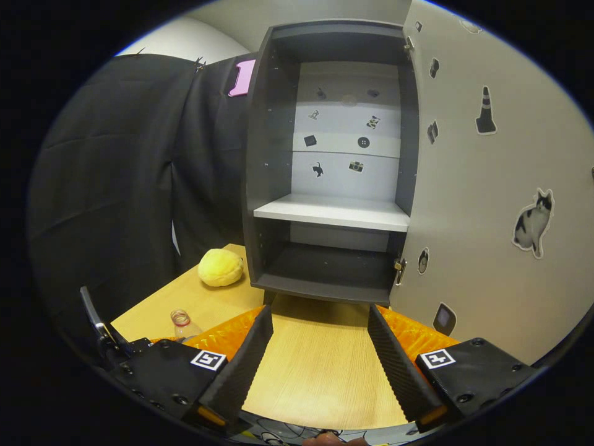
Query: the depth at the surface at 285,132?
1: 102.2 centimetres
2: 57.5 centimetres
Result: 2
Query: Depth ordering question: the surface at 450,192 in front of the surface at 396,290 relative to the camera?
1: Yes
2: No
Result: 1
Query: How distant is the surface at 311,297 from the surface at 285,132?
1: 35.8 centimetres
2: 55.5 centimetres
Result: 2
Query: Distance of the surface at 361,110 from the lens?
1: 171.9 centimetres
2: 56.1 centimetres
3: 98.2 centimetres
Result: 2
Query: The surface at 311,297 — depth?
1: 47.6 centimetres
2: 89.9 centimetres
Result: 1
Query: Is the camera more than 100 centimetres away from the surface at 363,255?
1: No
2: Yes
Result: 1
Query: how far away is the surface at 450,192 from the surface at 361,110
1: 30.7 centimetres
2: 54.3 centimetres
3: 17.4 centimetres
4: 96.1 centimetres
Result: 2
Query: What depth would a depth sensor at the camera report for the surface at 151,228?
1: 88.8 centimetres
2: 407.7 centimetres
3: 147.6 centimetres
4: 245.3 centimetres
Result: 1
